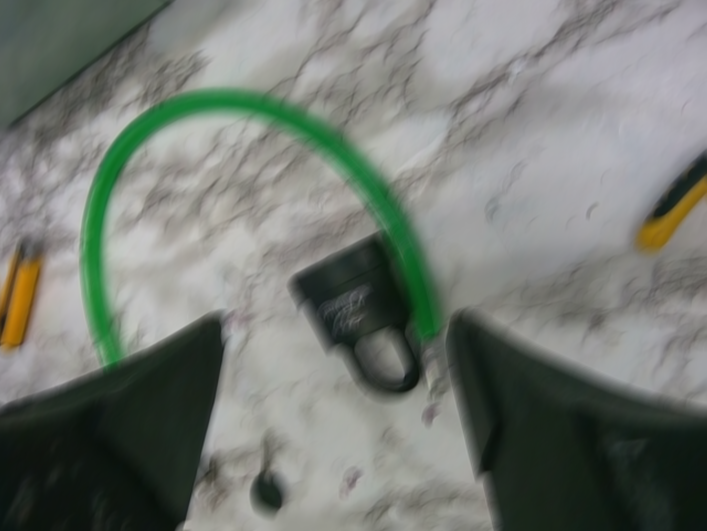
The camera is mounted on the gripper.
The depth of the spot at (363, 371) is 25 cm.
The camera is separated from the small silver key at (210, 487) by 36 cm.
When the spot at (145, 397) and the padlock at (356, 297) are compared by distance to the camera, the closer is the spot at (145, 397).
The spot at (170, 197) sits 31 cm from the camera.
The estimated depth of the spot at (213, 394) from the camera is 14 cm.
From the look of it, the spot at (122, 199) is 34 cm from the camera.
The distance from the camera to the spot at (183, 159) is 30 cm.
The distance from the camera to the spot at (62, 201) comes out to 37 cm.
